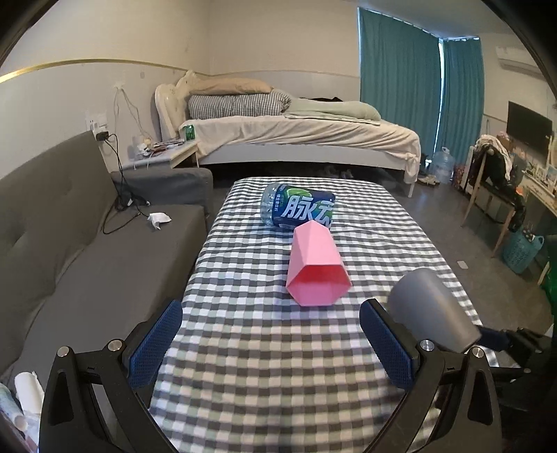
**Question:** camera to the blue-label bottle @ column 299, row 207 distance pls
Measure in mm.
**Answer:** Approximately 308 mm.

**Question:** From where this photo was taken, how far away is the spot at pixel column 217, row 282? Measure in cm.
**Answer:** 25.9 cm or so.

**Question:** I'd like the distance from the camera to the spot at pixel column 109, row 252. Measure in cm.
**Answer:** About 61.6 cm.

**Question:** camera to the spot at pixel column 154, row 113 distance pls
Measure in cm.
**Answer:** It's 128.2 cm away.

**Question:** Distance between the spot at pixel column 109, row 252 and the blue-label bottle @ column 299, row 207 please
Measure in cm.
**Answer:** About 70.6 cm apart.

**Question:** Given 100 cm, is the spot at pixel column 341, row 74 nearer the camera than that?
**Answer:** No.

